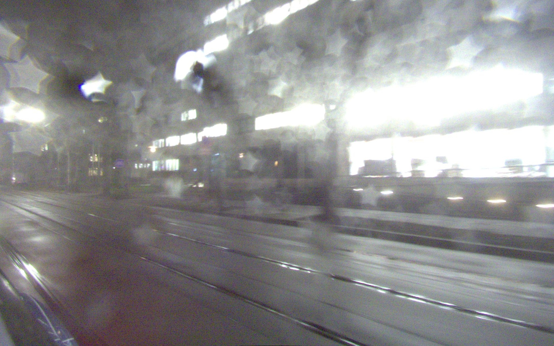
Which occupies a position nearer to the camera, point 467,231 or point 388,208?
point 467,231

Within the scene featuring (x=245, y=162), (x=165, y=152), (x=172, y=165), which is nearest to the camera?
(x=245, y=162)

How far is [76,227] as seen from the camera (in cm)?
875

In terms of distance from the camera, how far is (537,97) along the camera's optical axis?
50.4ft

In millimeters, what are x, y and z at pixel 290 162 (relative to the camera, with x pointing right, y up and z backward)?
(1551, 818, -24484)

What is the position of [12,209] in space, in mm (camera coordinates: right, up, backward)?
(-12225, -1720, -13546)

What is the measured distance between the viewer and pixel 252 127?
32.8 meters

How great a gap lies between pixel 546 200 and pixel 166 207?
17.5m

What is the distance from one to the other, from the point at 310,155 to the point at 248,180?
7.35m

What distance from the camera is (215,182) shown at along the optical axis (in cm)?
3104

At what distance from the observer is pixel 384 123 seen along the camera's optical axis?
20.7 m

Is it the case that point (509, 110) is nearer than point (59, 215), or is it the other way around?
point (59, 215)

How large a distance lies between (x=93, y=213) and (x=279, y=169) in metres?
15.6

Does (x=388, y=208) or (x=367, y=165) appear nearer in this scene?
(x=388, y=208)

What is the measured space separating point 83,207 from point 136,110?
1621 centimetres

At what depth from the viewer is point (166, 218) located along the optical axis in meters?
10.6

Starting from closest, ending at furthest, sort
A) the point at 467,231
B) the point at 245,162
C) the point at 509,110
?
the point at 467,231, the point at 509,110, the point at 245,162

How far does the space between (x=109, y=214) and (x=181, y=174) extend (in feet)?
91.0

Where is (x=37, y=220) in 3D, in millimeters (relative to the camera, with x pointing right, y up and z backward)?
(-8336, -1660, -10191)

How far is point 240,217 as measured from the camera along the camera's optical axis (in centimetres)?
1156

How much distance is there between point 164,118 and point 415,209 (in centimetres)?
3832

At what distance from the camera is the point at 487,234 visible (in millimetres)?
7082

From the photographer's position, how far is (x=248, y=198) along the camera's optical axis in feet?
61.5
